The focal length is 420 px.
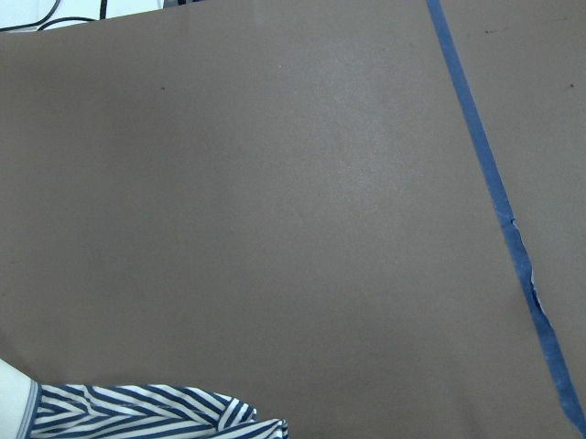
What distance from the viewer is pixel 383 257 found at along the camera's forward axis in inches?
10.54

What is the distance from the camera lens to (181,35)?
336 mm

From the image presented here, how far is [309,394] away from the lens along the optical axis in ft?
0.799

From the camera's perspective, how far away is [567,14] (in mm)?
323

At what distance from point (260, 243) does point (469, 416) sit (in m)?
0.157

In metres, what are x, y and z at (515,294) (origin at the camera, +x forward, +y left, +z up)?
(0.256, -0.133, -0.047)

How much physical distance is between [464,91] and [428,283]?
0.145 meters

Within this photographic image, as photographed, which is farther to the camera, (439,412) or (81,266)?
(81,266)

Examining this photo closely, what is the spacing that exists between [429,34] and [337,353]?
24.5 centimetres

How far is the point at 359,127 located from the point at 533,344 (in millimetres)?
175

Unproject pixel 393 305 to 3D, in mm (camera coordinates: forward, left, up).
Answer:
(258, -60, -53)

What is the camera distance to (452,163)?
0.287 metres

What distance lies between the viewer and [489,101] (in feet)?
0.986

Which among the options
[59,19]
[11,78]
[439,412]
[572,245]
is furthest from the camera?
[59,19]

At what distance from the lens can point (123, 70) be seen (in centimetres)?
32.7

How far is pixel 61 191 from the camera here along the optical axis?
0.969 ft

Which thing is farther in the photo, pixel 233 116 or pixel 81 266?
pixel 233 116

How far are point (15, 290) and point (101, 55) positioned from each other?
188 mm

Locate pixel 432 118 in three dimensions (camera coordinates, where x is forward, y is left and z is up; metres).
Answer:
(0.299, -0.098, 0.070)

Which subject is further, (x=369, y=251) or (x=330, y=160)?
(x=330, y=160)

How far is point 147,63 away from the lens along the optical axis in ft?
1.077

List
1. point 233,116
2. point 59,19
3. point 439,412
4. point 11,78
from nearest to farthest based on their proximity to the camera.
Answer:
point 439,412 → point 233,116 → point 11,78 → point 59,19

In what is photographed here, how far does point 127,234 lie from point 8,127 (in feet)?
0.437
